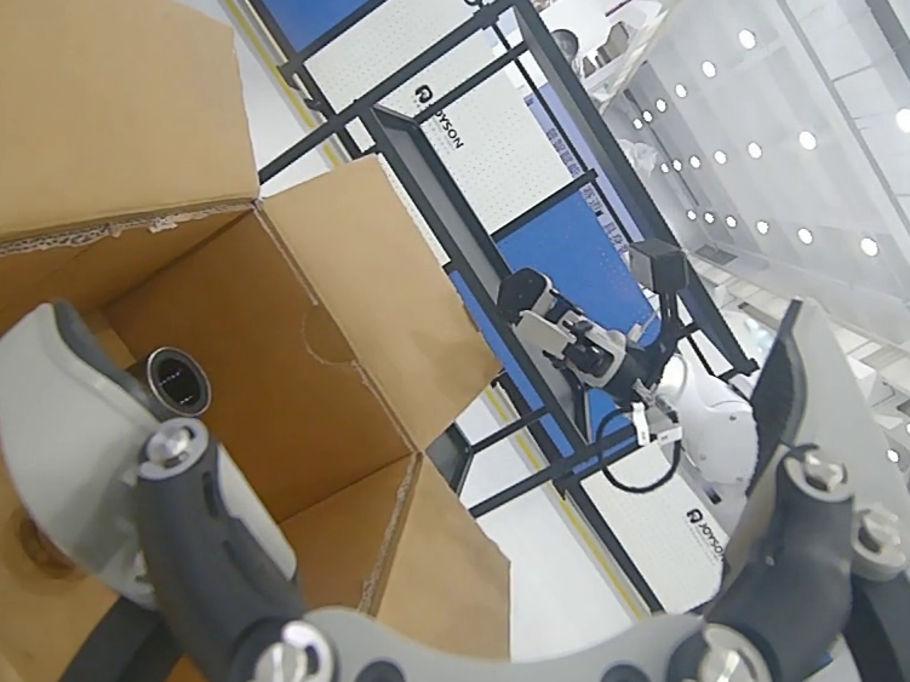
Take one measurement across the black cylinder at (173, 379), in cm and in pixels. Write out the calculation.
Real span ≈ 5.4 cm
Opposite edges: (149, 354), (205, 411)
Span in the image = √((205 - 149)² + (411 - 354)²) = 80 px
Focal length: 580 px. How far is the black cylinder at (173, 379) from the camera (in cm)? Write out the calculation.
Distance from the camera = focal length × real span / span in the image = 580 × 5.4 / 80 = 39.1 cm
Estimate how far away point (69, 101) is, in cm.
24.5
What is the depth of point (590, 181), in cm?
296.4
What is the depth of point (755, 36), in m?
6.31
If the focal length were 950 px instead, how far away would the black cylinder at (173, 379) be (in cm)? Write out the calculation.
Distance from the camera = focal length × real span / span in the image = 950 × 5.4 / 80 = 64.1 cm
